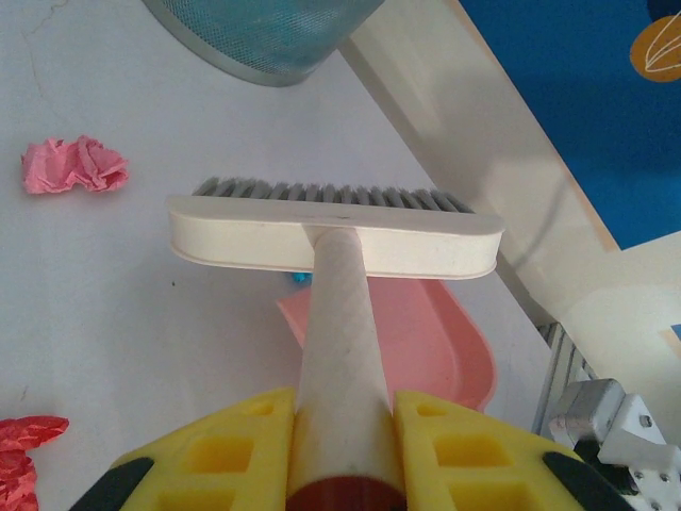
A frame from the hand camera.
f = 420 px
The point at column 102, row 487 has a depth from the camera of 2.4 inches.
The extra depth of the point at column 258, row 350 over the point at column 36, row 394 is 3.5 inches.
Checking the brush at pixel column 335, row 229 against the point at column 147, row 361, the farther from the camera turns out to be the point at column 147, row 361.
The point at column 13, row 270 lies at roughly 9.1 inches from the camera.
The point at column 628, row 472 is at a depth of 6.7 inches.
The segment joining the brush at pixel column 335, row 229 and the point at column 258, row 350 has a length of 6.6 inches.
